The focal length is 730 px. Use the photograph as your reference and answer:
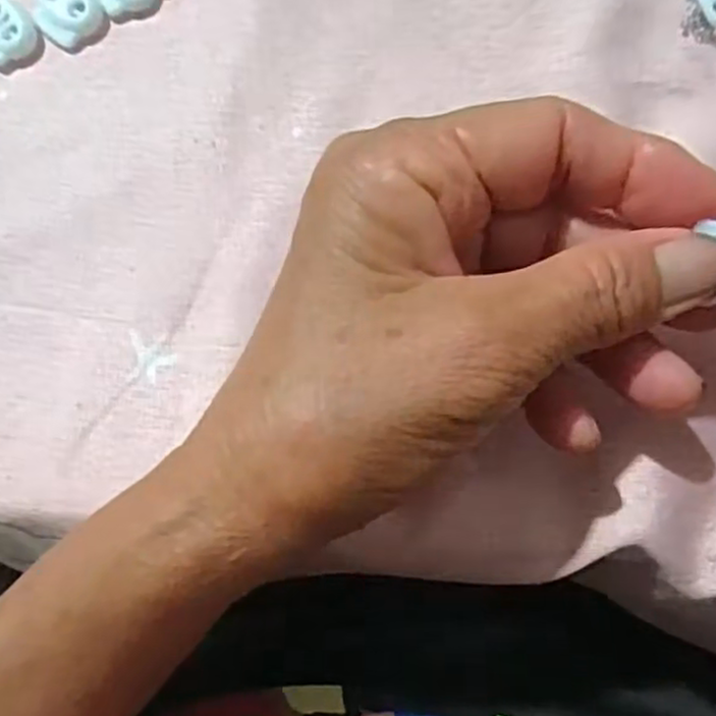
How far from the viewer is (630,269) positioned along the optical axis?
0.502ft

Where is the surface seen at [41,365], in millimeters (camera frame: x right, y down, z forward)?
(-95, 2, 218)

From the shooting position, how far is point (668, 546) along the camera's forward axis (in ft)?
0.612

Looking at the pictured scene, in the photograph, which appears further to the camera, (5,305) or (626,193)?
(5,305)

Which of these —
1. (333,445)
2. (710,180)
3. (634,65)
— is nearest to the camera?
(333,445)

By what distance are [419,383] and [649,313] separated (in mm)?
55

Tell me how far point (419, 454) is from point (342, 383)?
0.069 feet

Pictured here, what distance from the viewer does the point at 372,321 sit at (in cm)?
14.3

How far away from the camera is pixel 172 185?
22.4 cm

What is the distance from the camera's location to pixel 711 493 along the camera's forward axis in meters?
0.191

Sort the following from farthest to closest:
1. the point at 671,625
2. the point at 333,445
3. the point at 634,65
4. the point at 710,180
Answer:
1. the point at 671,625
2. the point at 634,65
3. the point at 710,180
4. the point at 333,445

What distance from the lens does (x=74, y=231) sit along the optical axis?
225 millimetres

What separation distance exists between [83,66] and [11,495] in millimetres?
137

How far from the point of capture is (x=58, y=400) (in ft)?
0.706

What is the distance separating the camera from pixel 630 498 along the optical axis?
7.37 inches

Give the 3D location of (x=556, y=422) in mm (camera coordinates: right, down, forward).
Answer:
(46, 15, 169)

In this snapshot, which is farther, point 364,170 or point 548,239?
point 548,239

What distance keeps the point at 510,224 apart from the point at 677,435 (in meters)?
0.072

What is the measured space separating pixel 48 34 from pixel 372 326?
6.68 inches

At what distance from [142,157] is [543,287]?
0.458 feet

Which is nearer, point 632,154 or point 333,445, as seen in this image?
point 333,445

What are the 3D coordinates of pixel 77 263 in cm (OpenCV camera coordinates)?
(-8.5, -2.9, 22.3)

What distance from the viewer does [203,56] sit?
0.761 ft
